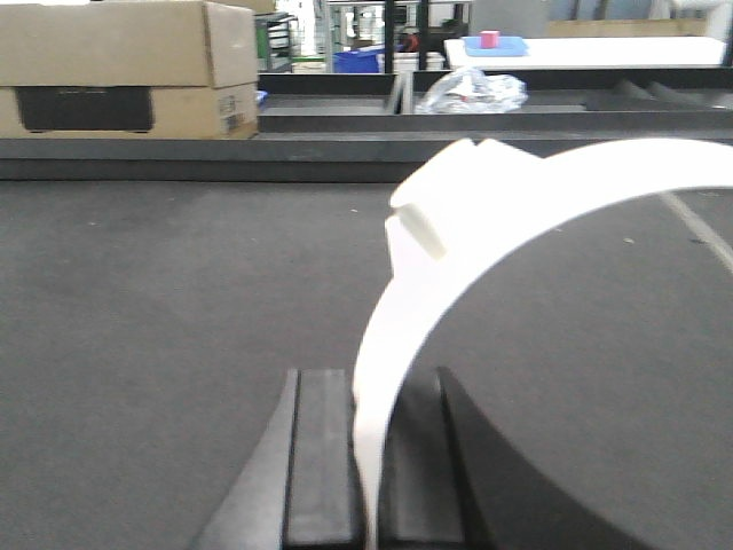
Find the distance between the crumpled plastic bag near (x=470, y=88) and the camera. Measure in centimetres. Roughly 165.1 cm.
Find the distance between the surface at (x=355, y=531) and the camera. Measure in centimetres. Roughly 7.7 cm.
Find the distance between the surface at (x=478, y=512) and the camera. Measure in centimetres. Roughly 7.2 cm.
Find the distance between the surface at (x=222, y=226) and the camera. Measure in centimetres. Roughly 86.8 cm.
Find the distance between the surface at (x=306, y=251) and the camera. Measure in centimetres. Roughly 79.4 cm.
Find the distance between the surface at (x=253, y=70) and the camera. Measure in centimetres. Roughly 116.4 cm.
